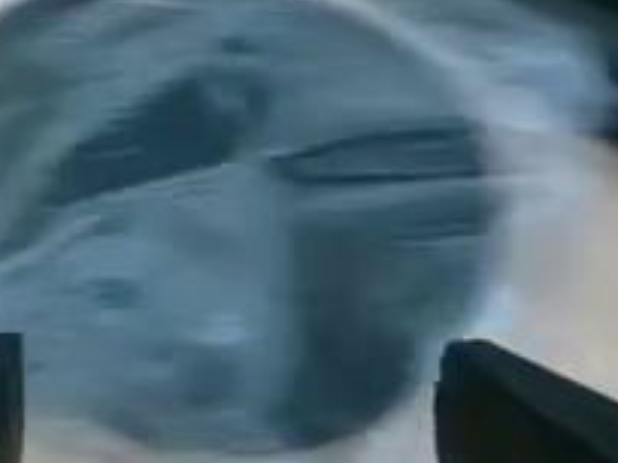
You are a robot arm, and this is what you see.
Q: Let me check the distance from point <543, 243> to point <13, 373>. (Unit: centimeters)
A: Best guess: 9.0 centimetres.
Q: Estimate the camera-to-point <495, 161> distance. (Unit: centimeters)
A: Estimated at 16.0 centimetres.
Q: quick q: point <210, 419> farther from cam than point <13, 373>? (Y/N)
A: Y
